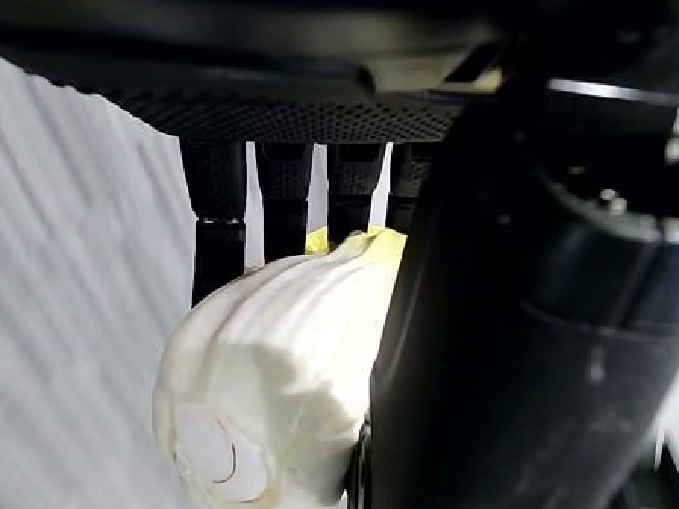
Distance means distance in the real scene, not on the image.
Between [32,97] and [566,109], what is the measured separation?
3.731 ft

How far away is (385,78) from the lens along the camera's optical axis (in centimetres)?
5.8

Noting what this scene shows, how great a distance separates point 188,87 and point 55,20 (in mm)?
18

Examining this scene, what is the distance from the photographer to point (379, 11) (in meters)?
0.048

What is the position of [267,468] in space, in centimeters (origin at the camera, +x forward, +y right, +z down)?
(10.0, -1.6, 4.7)

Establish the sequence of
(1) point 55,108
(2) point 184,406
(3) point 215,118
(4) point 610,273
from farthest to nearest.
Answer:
(1) point 55,108, (2) point 184,406, (3) point 215,118, (4) point 610,273

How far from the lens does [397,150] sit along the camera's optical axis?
5.04 inches

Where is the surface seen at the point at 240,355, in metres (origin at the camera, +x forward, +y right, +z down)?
(0.106, -0.023, 0.024)

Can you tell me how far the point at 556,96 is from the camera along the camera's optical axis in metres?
0.050

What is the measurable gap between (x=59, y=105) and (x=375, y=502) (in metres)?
1.170

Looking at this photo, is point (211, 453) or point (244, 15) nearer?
point (244, 15)

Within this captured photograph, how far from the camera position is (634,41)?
0.049 m

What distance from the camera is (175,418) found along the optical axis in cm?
10.7

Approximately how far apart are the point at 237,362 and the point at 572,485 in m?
0.071

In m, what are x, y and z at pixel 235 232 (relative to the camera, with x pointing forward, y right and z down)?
(0.144, -0.033, -0.007)

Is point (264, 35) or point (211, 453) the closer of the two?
point (264, 35)

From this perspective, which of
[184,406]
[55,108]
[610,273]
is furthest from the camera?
[55,108]

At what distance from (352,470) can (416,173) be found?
3.08 inches

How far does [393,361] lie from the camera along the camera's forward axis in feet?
0.214

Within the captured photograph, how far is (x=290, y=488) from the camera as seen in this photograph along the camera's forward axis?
0.100 meters

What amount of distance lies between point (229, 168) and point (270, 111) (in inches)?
2.43

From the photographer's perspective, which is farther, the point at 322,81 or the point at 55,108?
the point at 55,108

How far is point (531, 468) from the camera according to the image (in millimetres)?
57
